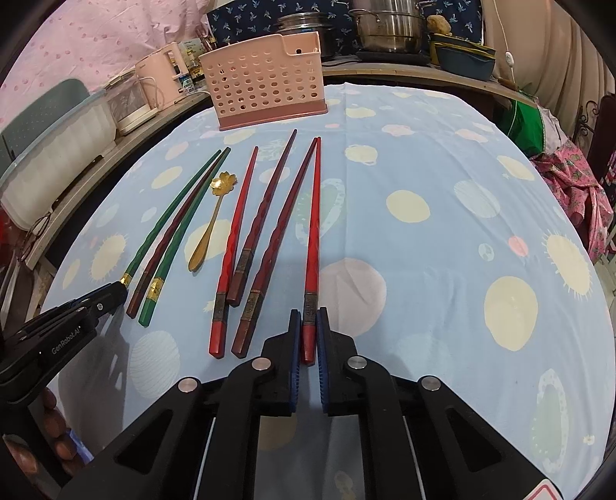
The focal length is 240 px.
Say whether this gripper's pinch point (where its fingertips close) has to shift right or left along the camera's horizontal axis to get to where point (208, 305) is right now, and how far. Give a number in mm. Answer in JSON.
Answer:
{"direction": "left", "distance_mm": 66}

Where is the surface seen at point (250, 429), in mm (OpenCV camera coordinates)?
(-14, 42, 46)

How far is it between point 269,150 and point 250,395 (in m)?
0.259

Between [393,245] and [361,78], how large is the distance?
67.8 centimetres

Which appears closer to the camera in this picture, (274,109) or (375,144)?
(375,144)

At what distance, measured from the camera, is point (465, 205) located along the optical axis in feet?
0.520

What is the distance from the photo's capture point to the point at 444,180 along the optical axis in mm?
181

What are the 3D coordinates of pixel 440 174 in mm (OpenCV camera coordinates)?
(120, -78, 186)

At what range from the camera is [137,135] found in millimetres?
396

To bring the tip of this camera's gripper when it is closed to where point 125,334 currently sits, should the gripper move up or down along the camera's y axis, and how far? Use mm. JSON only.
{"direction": "down", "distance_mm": 21}

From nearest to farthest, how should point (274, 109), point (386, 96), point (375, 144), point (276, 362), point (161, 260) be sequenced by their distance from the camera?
point (276, 362) < point (161, 260) < point (375, 144) < point (274, 109) < point (386, 96)

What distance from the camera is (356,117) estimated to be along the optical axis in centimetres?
29.3

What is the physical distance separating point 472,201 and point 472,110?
1.110 feet

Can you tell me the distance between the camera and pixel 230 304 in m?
0.137

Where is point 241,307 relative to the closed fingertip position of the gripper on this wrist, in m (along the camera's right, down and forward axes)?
(-0.042, -0.007, 0.007)

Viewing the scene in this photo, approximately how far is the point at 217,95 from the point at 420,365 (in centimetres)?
42.6

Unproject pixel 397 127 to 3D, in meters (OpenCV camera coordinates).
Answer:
(0.113, -0.169, 0.259)

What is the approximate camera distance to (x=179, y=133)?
0.397 metres

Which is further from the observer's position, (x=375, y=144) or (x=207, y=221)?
(x=375, y=144)

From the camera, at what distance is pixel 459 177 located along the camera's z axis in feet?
0.593

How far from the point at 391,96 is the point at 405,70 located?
292mm

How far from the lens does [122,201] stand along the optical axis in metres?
0.269

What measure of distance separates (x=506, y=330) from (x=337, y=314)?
0.103 metres

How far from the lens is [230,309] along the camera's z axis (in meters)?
0.136

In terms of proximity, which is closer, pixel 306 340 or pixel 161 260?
pixel 306 340

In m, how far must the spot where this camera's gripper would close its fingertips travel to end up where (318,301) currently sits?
0.014

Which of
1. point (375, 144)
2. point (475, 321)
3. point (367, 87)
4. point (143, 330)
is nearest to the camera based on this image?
point (475, 321)
